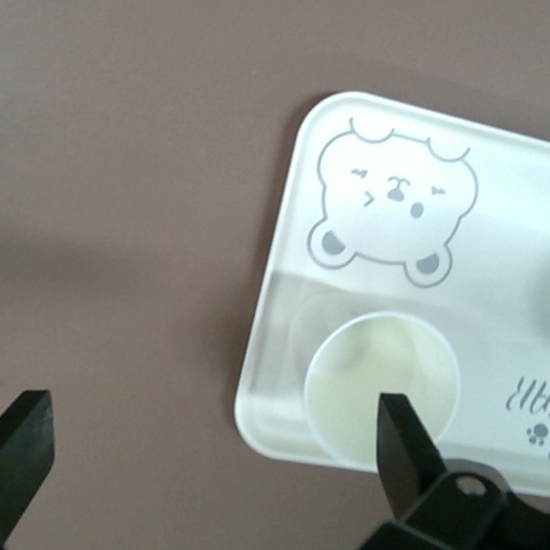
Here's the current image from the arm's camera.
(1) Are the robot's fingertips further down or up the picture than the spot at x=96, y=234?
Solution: In the picture, the robot's fingertips appear further down.
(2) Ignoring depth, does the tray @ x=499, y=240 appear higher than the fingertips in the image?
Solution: Yes.
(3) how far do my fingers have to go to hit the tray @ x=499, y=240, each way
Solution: 6.5 in right, 1.2 in up and 7.2 in forward in the hand's frame.
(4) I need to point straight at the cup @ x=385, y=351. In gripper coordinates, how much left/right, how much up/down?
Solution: To line the gripper up with the cup @ x=385, y=351 in its own frame, it should move 3.7 in right and 1.5 in down.
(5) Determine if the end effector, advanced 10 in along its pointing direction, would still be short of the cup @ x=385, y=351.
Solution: no
